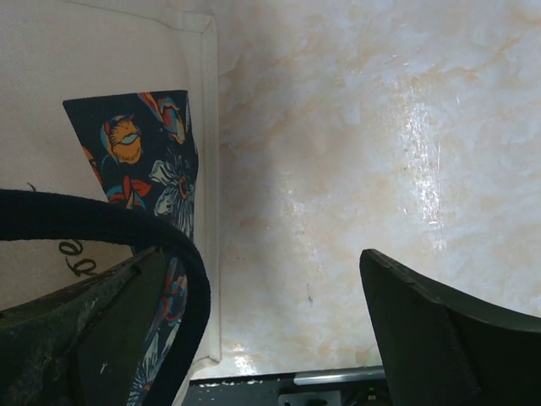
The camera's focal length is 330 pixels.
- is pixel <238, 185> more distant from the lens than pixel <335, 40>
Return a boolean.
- true
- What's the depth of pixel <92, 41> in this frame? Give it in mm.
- 155 millimeters
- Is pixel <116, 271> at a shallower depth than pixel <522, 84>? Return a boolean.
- true
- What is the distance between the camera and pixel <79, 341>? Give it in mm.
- 82 millimeters
